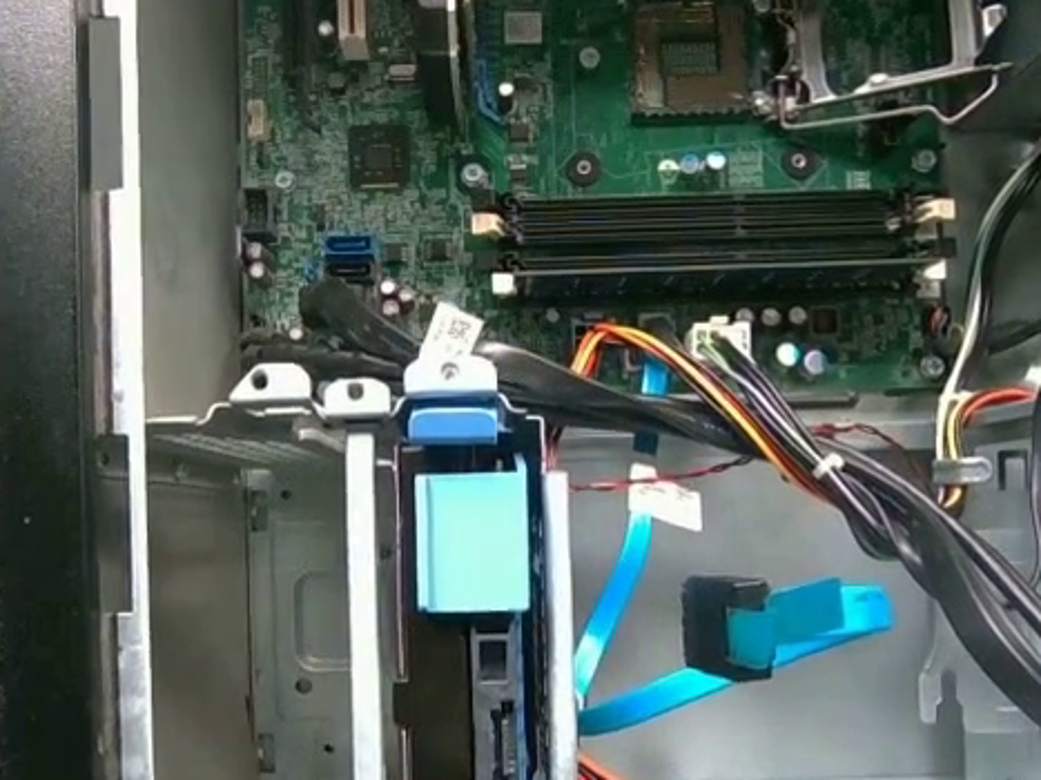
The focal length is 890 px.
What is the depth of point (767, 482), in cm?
32.2
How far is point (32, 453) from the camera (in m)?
0.151
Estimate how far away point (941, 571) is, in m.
0.221
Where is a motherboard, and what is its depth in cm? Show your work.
Pixel: (540, 143)
Edge pixels: (244, 170), (939, 177)
Size in pixels = sqrt((939 - 244)^2 + (177 - 170)^2) = 695 px
Real size ≈ 24.2 cm
Distance = focal length * real size / size in pixels = 890 * 24.2 / 695 = 31.0 cm
